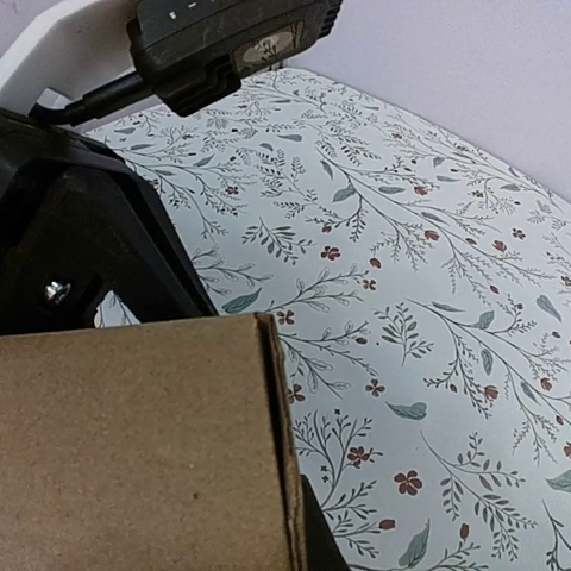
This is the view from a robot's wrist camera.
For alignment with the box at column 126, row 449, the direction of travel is left.
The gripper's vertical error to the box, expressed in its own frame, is 1.6 in up.
